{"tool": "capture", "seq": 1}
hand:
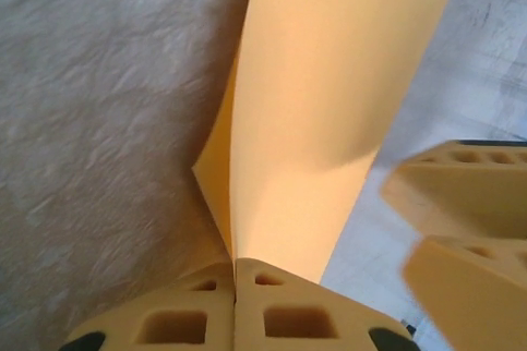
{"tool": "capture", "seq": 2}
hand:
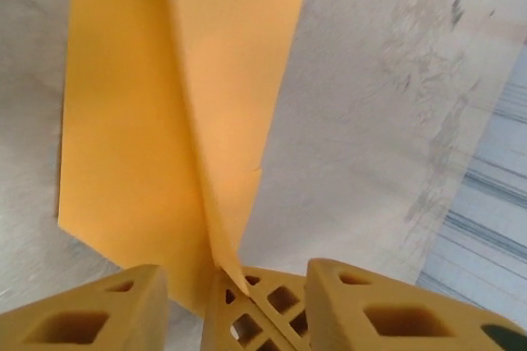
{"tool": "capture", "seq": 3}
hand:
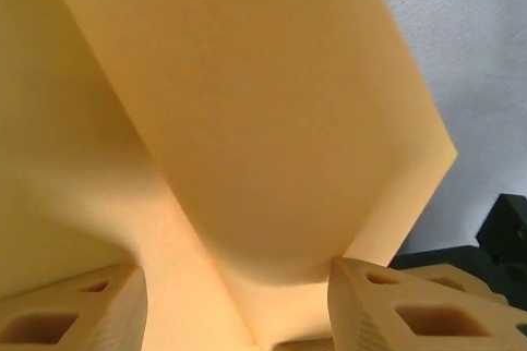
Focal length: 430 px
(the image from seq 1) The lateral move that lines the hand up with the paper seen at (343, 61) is 0.03 meters right.
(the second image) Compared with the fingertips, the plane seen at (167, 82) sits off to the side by 0.02 meters left.
